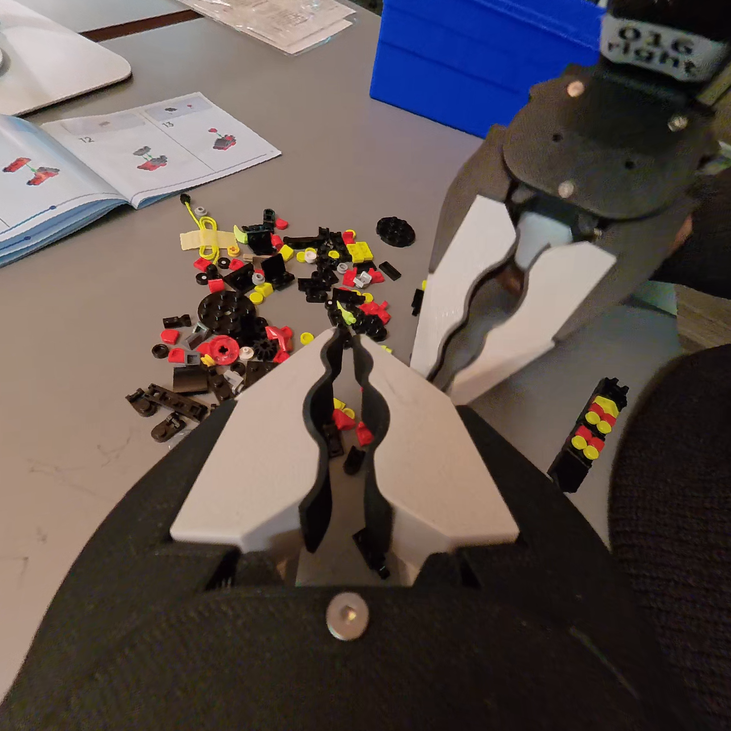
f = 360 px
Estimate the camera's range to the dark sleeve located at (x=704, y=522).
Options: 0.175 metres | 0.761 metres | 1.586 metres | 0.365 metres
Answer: 0.175 metres
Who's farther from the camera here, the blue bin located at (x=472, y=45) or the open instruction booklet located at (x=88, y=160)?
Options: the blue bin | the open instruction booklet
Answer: the blue bin
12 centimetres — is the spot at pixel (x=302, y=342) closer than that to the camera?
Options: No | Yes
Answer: No
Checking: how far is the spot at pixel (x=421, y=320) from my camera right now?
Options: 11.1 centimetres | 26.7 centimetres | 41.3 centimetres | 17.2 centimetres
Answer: 17.2 centimetres
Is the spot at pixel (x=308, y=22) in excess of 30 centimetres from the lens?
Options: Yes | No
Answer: Yes
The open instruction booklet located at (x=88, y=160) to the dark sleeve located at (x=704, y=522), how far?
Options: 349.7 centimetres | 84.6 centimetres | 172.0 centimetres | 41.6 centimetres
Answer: 41.6 centimetres
